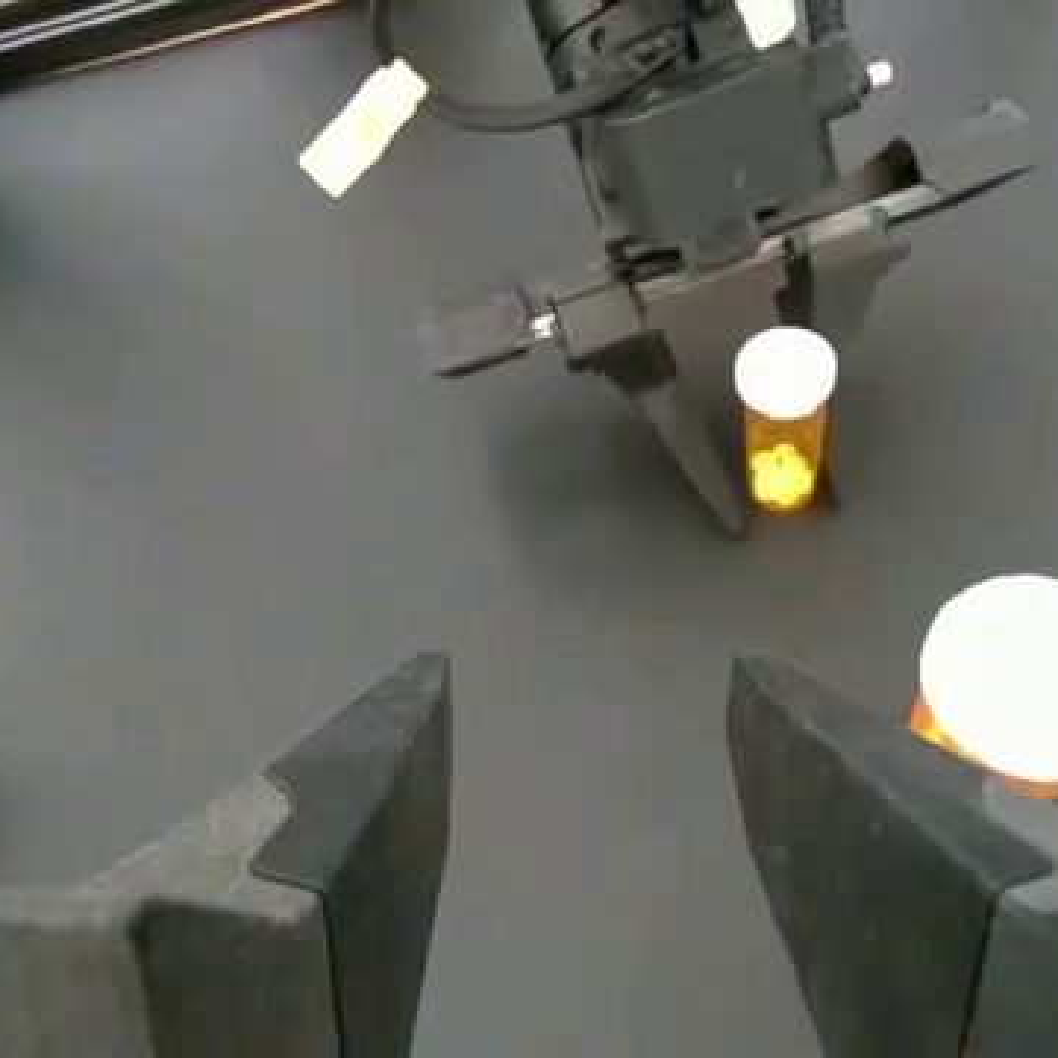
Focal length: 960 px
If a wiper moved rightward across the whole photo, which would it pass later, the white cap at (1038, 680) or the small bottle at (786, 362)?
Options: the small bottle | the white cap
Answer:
the white cap
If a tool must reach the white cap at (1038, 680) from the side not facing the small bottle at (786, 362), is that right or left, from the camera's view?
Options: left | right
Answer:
right
